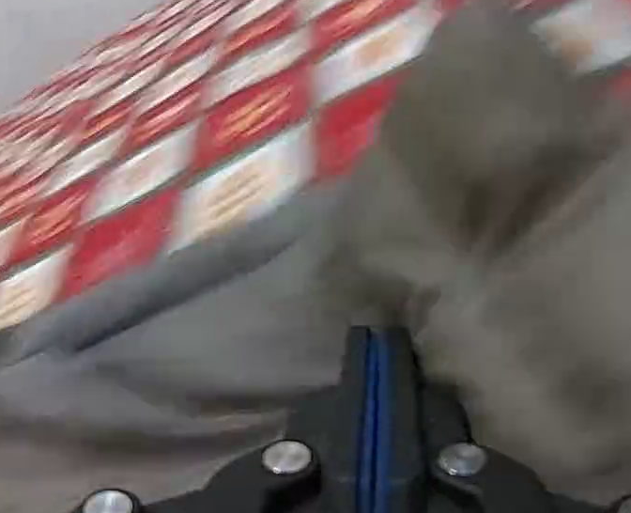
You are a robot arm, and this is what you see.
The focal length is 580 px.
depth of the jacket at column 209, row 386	18.0 centimeters
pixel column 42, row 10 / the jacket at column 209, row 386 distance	212.4 centimeters
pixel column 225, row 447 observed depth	16.5 centimeters
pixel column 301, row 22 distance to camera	48.7 centimeters
